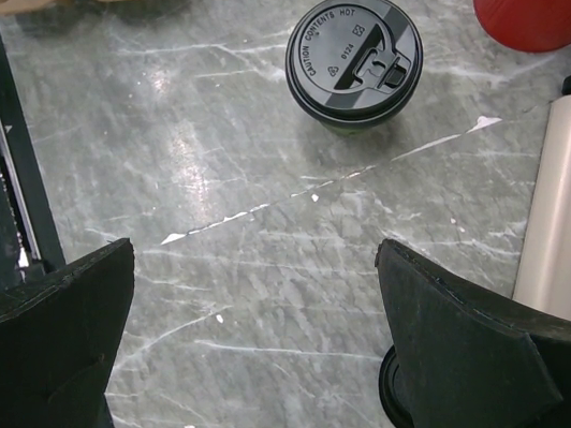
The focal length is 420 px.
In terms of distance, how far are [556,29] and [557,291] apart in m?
0.205

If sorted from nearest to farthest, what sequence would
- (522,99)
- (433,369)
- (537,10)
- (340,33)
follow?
(433,369), (340,33), (537,10), (522,99)

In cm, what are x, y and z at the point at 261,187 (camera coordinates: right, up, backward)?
(-2.3, 2.5, -39.3)

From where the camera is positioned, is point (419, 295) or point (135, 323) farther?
point (135, 323)

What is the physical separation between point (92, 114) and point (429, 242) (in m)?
0.347

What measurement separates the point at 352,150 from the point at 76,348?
31.5cm

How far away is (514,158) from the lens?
367 mm

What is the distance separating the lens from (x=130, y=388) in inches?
15.96

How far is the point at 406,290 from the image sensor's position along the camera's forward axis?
4.76 inches

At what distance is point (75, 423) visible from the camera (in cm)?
10.4

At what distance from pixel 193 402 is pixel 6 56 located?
0.405 m

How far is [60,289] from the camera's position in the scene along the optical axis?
9.7 cm

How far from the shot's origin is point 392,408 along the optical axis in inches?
14.13

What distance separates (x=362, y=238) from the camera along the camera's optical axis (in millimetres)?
382

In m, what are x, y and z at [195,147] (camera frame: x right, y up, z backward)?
(-0.086, 0.064, -0.402)

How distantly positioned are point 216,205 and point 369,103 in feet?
0.624

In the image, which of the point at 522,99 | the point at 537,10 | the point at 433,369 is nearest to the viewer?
the point at 433,369

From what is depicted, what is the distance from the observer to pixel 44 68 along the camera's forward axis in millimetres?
423

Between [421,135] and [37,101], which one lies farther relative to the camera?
[37,101]

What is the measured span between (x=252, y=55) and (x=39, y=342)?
35.8 cm

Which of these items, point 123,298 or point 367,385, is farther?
point 367,385

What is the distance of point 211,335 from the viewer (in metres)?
0.397

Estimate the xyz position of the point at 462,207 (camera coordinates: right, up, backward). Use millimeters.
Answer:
(153, 6, -372)
